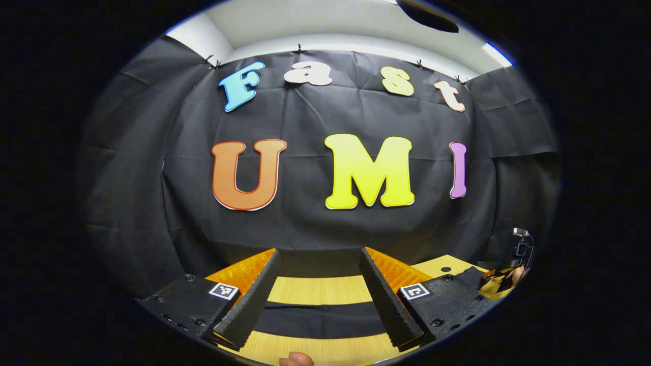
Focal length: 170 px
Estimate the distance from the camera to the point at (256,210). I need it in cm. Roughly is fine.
60

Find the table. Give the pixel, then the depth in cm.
(315,290), 54 centimetres

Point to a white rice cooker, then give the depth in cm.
No white rice cooker in this image.

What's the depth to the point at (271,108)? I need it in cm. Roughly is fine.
64

